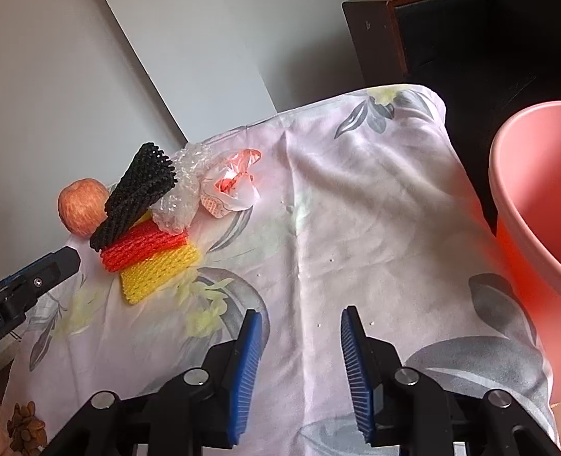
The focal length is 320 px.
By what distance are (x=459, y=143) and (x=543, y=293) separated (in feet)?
1.606

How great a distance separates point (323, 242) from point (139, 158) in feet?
0.560

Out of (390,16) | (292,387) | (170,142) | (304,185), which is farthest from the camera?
(170,142)

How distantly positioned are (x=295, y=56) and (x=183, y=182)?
0.992 m

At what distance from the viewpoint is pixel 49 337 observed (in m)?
0.285

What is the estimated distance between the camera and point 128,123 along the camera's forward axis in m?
0.871

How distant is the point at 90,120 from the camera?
0.815 meters

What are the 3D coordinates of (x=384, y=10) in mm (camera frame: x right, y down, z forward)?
(222, -486, 556)

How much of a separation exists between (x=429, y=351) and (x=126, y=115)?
0.989 meters

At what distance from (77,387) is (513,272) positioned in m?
0.352

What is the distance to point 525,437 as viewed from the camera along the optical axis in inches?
1.79

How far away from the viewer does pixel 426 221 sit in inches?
7.83

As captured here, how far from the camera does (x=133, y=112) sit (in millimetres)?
858

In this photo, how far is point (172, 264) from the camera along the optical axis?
0.265 meters

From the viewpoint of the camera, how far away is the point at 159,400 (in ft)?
0.223

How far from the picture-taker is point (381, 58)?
688 mm

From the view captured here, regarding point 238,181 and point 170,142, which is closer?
point 238,181

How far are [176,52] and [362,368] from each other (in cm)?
86.4

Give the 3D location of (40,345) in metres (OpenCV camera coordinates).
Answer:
(-0.290, 0.137, 0.279)

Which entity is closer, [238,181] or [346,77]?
[238,181]

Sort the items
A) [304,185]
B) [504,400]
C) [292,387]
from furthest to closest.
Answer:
[304,185]
[292,387]
[504,400]

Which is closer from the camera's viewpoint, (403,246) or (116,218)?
(403,246)

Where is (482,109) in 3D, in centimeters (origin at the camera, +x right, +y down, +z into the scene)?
(37.2, -22.5, 47.5)
